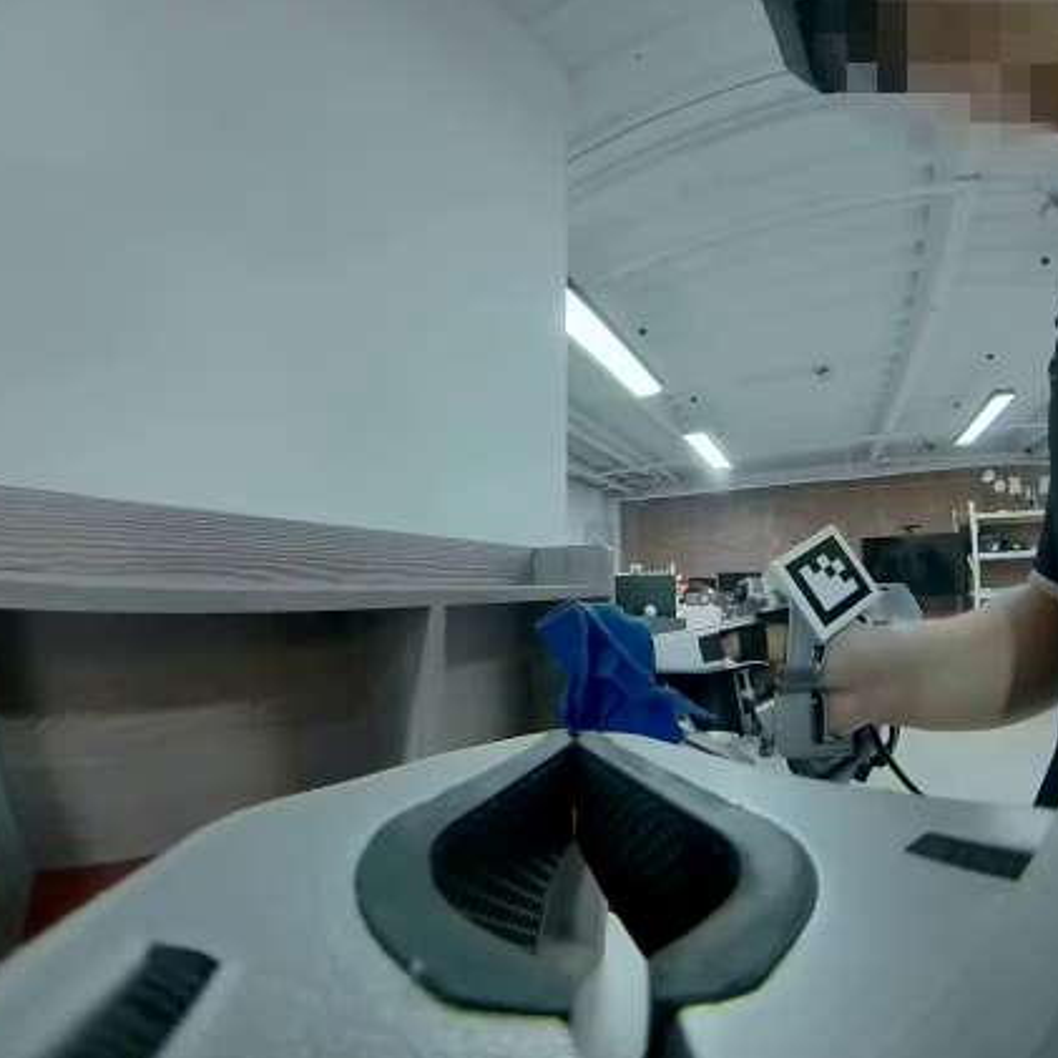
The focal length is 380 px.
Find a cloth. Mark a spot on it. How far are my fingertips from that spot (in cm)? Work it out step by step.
Where the fingertips would meet: at (594, 719), depth ≈ 11.0 cm
Cloth: at (606, 674), depth ≈ 25.7 cm
Ahead = object depth - fingertip depth = 25.7 - 11.0 = 14.7 cm
Right of the fingertips ≈ 1.9 cm
Down from the fingertips ≈ 3.8 cm
Total distance = √(ahead² + right² + down²) = √(14.7² + 1.9² + 3.8²) = 15.3 cm
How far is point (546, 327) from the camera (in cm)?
60.4
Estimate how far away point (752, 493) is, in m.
4.414
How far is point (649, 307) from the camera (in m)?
2.167
